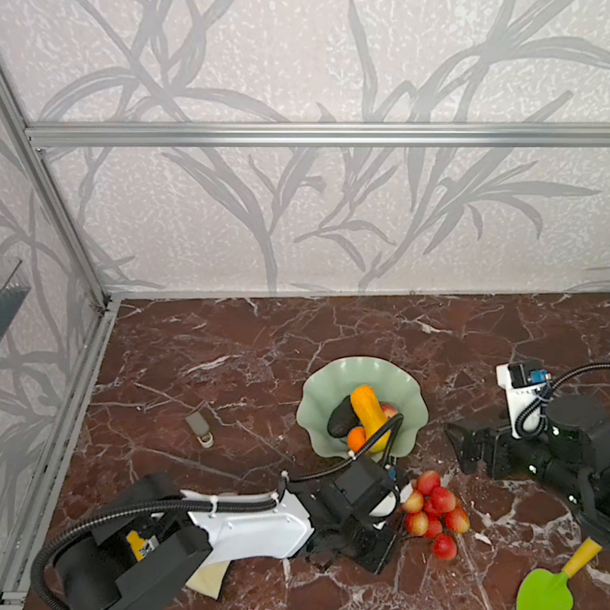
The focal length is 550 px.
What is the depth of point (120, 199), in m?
1.08
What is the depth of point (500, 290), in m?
1.27
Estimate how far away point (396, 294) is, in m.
1.25
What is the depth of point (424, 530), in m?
0.85
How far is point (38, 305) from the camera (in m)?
1.05
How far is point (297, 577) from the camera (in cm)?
85.8
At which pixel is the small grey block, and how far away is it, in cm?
(200, 427), 98.6 cm
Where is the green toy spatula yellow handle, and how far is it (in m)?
(544, 599), 0.834 m
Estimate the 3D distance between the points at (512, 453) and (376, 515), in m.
0.21
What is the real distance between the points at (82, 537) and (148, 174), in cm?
75.8
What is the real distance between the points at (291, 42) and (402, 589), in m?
0.86
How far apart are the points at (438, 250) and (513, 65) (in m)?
0.40
